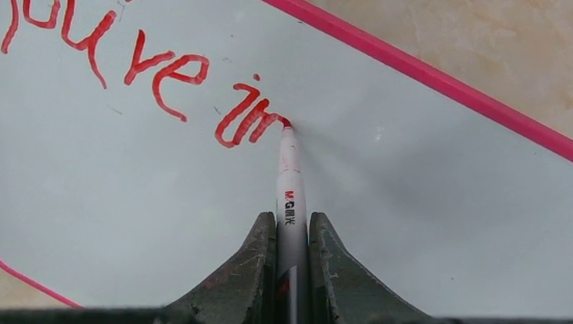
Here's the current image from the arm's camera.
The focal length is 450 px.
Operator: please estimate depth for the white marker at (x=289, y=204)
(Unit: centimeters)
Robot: 13.5
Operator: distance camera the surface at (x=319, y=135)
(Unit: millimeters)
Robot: 188
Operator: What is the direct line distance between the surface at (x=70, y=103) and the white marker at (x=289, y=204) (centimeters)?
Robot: 14.7
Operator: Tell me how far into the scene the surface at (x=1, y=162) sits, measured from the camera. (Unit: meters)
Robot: 0.270
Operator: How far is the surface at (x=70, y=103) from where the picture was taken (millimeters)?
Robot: 226
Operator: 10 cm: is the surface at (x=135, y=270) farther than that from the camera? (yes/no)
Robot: Yes
